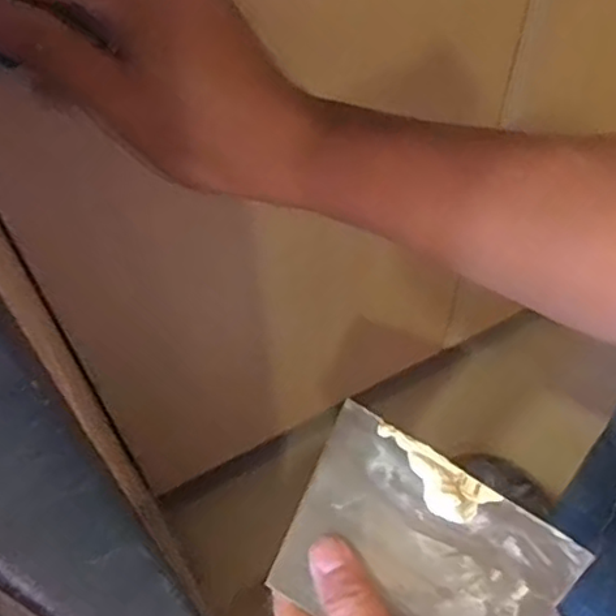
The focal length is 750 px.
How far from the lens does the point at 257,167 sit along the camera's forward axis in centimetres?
31.6

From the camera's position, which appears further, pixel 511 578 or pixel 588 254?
pixel 511 578

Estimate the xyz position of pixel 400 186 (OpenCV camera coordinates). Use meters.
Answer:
(0.040, -0.050, 0.316)

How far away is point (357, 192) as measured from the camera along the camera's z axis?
0.319 meters

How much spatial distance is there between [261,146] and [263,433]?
554 mm

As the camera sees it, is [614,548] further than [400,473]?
Yes

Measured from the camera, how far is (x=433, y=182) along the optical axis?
12.35 inches

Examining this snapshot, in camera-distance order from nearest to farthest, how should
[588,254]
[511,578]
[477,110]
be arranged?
[588,254] < [511,578] < [477,110]

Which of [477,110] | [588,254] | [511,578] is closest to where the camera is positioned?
[588,254]

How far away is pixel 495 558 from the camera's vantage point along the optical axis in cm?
35.5

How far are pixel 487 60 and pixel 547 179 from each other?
25.4 cm

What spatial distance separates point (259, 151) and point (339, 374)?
0.530 m

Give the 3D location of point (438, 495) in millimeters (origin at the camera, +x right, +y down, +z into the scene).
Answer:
(65, 93, 361)

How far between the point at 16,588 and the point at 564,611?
581mm

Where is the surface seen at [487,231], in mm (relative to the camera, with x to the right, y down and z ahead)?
(77, -32, 316)

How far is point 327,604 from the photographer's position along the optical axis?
13.15 inches

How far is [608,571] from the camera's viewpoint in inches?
24.46

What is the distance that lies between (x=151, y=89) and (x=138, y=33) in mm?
20

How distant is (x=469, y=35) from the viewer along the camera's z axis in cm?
50.2

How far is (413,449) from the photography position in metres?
0.375

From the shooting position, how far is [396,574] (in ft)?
1.148

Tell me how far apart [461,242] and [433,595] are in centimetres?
16.7
